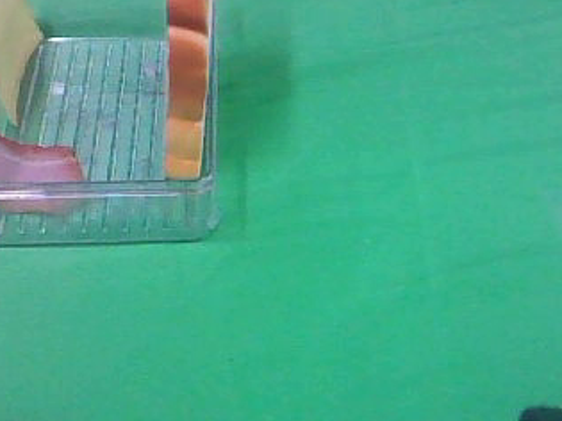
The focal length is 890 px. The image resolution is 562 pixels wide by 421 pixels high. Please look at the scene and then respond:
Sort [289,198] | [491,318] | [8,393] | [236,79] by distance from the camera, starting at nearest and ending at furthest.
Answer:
[8,393]
[491,318]
[289,198]
[236,79]

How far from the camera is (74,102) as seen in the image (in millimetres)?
537

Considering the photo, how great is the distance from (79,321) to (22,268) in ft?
0.154

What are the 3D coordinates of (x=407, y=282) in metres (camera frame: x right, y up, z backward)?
(0.063, -0.036, -0.446)

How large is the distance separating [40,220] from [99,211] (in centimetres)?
3.2

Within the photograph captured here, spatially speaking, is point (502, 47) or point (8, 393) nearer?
point (8, 393)

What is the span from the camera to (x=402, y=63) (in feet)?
1.853

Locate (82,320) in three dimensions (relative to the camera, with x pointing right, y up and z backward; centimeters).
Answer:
(-9.6, -5.3, -42.9)

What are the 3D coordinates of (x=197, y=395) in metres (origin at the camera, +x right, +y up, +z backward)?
(-0.038, -0.084, -0.401)

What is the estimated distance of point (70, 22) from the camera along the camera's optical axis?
58.9 centimetres

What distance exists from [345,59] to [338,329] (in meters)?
0.207

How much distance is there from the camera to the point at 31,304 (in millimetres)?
435

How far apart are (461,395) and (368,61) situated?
0.794 feet

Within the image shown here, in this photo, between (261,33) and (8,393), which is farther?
(261,33)

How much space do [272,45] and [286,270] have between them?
184 millimetres

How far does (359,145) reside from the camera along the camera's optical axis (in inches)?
20.27

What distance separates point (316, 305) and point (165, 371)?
8.1 cm

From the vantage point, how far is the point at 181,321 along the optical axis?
429mm

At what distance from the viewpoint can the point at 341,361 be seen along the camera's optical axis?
0.414 metres

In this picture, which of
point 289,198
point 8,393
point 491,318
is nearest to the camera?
point 8,393

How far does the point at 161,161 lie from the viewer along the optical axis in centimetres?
50.3

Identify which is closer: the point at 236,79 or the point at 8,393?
the point at 8,393

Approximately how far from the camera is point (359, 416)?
394 millimetres
